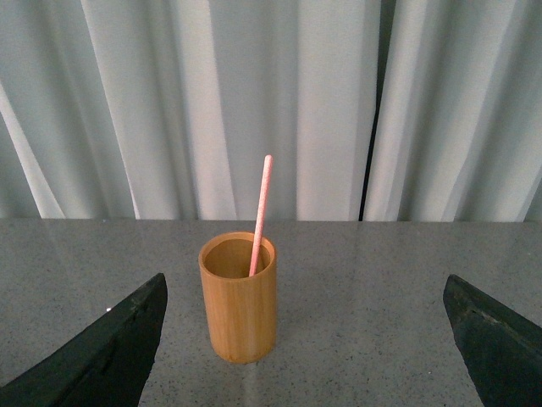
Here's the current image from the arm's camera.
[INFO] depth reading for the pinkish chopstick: 36.8 centimetres.
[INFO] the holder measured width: 7.4 centimetres.
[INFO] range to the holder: 32.9 centimetres.
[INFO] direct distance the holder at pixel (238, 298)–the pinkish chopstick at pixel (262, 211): 9.6 centimetres.
